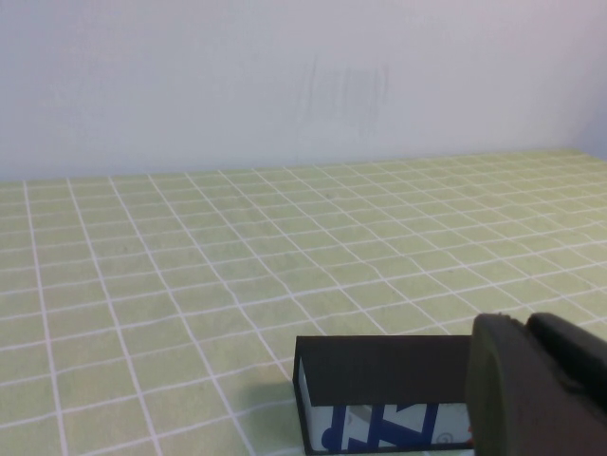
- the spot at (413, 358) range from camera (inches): 14.2
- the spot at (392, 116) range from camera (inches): 33.8
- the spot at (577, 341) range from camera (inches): 3.8
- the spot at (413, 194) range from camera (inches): 29.5
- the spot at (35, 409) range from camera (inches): 14.1
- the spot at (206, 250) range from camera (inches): 22.4
